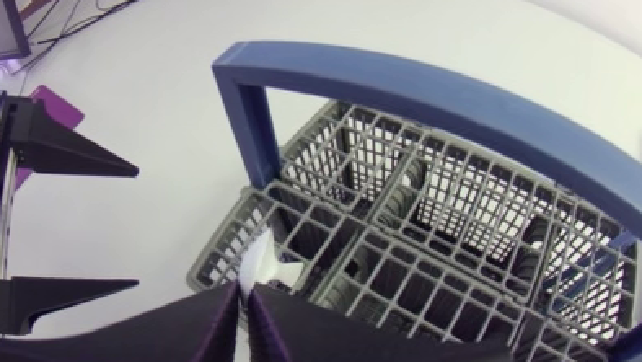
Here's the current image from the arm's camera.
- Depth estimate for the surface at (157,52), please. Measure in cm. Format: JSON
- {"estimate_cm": 53.4}
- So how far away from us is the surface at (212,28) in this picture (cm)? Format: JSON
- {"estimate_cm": 54.7}
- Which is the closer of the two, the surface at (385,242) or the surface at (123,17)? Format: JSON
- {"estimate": "surface at (385,242)"}
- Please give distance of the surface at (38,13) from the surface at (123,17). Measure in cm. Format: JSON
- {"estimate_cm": 63.4}
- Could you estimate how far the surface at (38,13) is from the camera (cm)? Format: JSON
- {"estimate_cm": 91.2}
